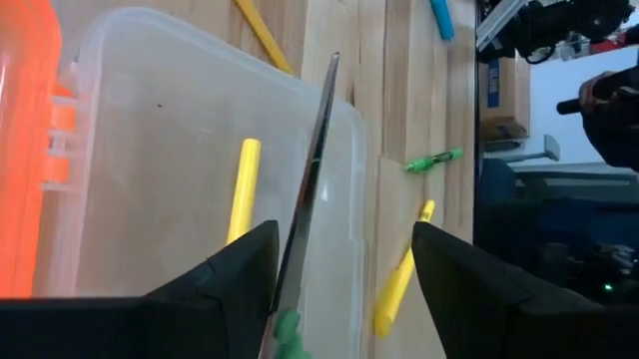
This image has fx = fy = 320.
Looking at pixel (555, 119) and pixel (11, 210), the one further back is pixel (555, 119).
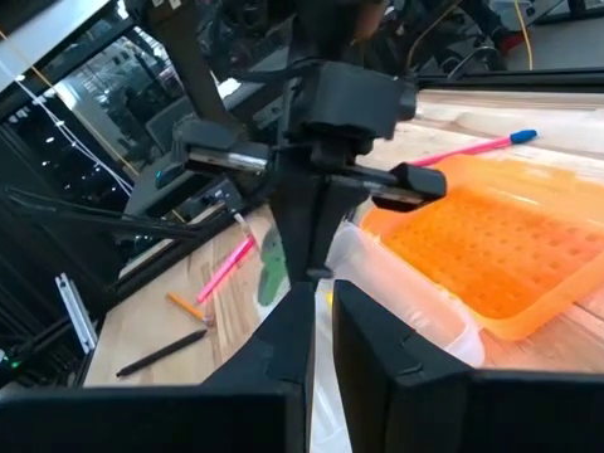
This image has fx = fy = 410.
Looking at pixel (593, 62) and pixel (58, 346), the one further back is pixel (593, 62).
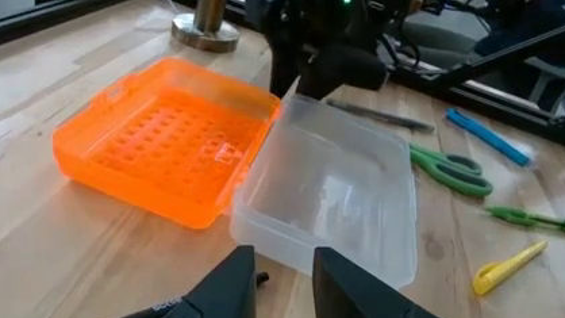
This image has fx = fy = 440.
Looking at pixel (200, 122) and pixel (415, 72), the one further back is pixel (415, 72).
